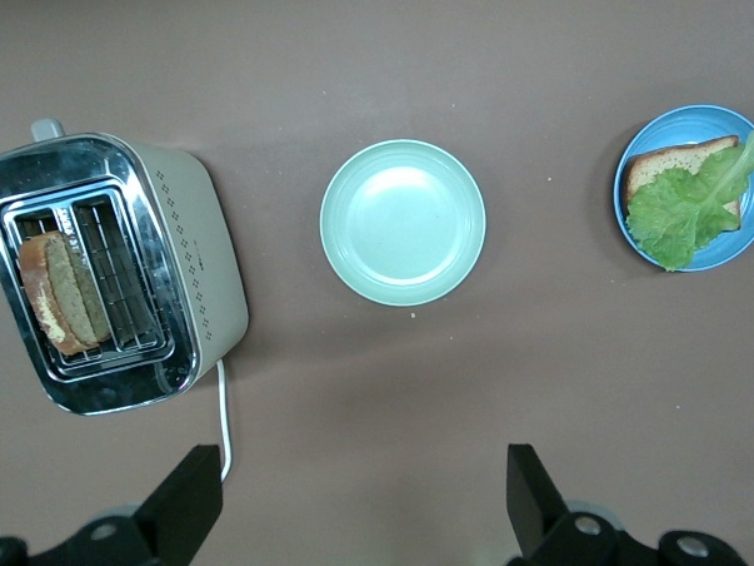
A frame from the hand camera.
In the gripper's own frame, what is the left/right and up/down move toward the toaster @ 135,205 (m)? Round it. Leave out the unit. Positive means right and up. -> (-0.22, 0.10)
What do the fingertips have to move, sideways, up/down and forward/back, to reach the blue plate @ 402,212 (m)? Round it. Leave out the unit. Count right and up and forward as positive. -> (0.02, 0.10, 0.44)
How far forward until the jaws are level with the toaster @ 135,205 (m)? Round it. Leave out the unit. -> 0.26
